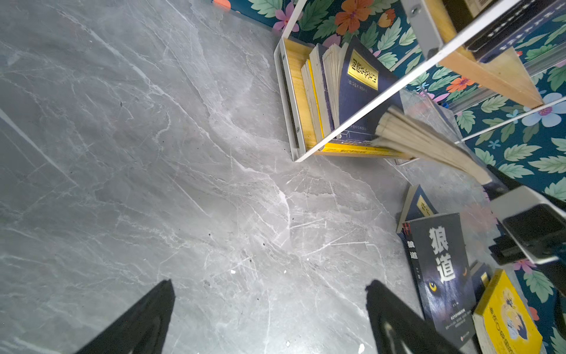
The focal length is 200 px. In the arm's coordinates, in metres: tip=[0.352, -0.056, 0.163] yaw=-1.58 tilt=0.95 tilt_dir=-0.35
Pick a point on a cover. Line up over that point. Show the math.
Cover: at (439, 257)
Going straight down, the gripper lands at: (211, 282)
Offset right in the picture ≈ 0.414 m
Offset up in the picture ≈ 0.031 m
Picture right, in the arm's axes = (cos(yaw), sin(yaw)) = (cos(-1.58), sin(-1.58)) = (-0.009, -1.000)
Picture up, in the arm's axes = (-sin(yaw), cos(yaw)) = (1.000, -0.009)
Move = offset right · picture right + offset up · picture up = 0.414 · (-0.009, -1.000) + 0.031 · (1.000, -0.009) = (0.027, -0.414) m
Target = tip + move = (0.352, -0.056) + (0.027, -0.414) = (0.379, -0.470) m
Distance to move = √(0.027² + (-0.414)²) = 0.415 m
Lined up to begin with (within 0.02 m)? 0.415 ≥ 0.02, so no
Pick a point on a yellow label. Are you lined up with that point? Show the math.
Yellow label: at (362, 71)
Going straight down, the gripper lands at: (211, 282)
Offset right in the picture ≈ 0.180 m
Offset up in the picture ≈ 0.278 m
Picture right, in the arm's axes = (cos(yaw), sin(yaw)) = (cos(-1.58), sin(-1.58)) = (-0.009, -1.000)
Picture up, in the arm's axes = (-sin(yaw), cos(yaw)) = (1.000, -0.009)
Move = offset right · picture right + offset up · picture up = 0.180 · (-0.009, -1.000) + 0.278 · (1.000, -0.009) = (0.276, -0.183) m
Target = tip + move = (0.352, -0.056) + (0.276, -0.183) = (0.628, -0.239) m
Distance to move = √(0.276² + (-0.183)²) = 0.331 m
Lined up (within 0.02 m)? 0.331 ≥ 0.02, so no
